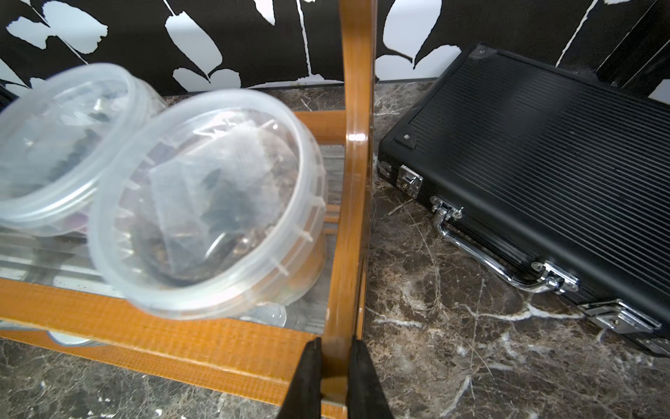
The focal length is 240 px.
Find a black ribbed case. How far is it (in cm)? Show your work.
Pixel: (536, 170)
Endpoints: (508, 283), (605, 84)
Size in pixels = sqrt((605 - 508)^2 + (283 - 84)^2) = 221 px
True size ≈ 22.1 cm
Distance from the camera = focal length * true size / size in pixels = 240 * 22.1 / 221 = 24.0 cm
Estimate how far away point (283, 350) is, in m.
0.086
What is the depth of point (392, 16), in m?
0.328
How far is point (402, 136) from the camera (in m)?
0.258
